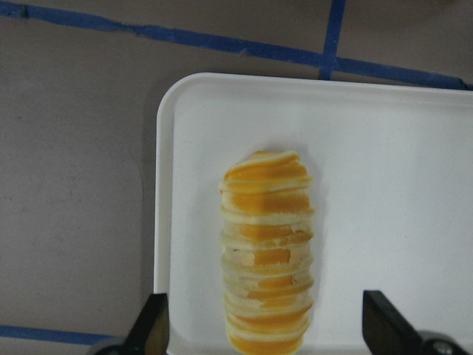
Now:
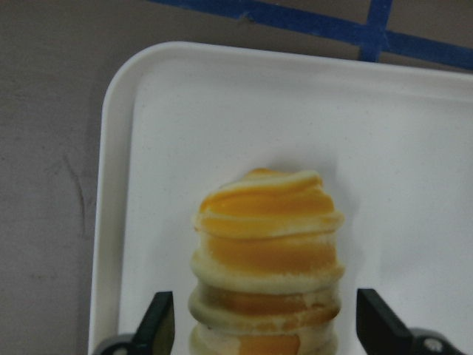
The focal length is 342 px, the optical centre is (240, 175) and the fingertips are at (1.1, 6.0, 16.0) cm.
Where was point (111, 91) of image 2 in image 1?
[161, 106]
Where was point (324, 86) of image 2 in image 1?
[298, 96]
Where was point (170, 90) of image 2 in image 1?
[198, 103]
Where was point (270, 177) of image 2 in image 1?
[267, 156]
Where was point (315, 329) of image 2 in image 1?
[298, 246]
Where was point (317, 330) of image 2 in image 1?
[300, 246]
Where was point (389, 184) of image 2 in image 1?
[341, 156]
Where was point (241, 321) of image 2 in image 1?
[255, 242]
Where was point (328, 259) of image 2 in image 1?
[304, 204]
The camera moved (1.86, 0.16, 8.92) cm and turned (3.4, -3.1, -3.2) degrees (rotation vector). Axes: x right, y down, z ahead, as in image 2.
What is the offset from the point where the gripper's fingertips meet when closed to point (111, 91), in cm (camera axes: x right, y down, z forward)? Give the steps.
Match in image 1: (161, 106)
Lens distortion: small
With the camera's turn undone = (161, 106) rotated by (-3.4, 3.1, 3.2) degrees = (184, 124)
Parallax in x = 184 - 111 = 73 px
Pixels from centre = 184 - 240 = -56 px
Depth = (focal length · move right - pixels from centre · move ahead) / parallax = (342 · 1.86 - (-56) · 8.92) / 73 = (636.12 - (-499.52)) / 73 = 1135.64 / 73 = 15.6 cm
Right of the camera = (x - centre x) · depth / focal length = (111 - 240) · 15.6 / 342 = -5.9 cm
Down from the camera = (y - centre y) · depth / focal length = (91 - 175) · 15.6 / 342 = -3.8 cm
Offset = (right, down, depth) - fingertips = (-5.9, -3.8, 15.6) - (1.1, 6.0, 16.0) = (-7.0, -9.8, -0.4) cm
If I closed now, would that point be between the fingertips? no
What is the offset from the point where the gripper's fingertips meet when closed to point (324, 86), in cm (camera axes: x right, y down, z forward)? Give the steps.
Match in image 1: (298, 96)
Lens distortion: small
With the camera's turn undone = (298, 96) rotated by (-3.4, 3.1, 3.2) degrees = (320, 120)
Parallax in y = 120 - 86 = 34 px
Pixels from centre = 120 - 175 = -55 px
Depth = (focal length · move down - pixels from centre · move ahead) / parallax = (342 · 0.16 - (-55) · 8.92) / 34 = (54.72 - (-490.6)) / 34 = 545.32 / 34 = 16.0 cm
Right of the camera = (x - centre x) · depth / focal length = (324 - 240) · 16.0 / 342 = 3.9 cm
Down from the camera = (y - centre y) · depth / focal length = (86 - 175) · 16.0 / 342 = -4.2 cm
Offset = (right, down, depth) - fingertips = (3.9, -4.2, 16.0) - (1.1, 6.0, 16.0) = (2.8, -10.2, 0.0) cm
If I closed now, would that point be between the fingertips? no
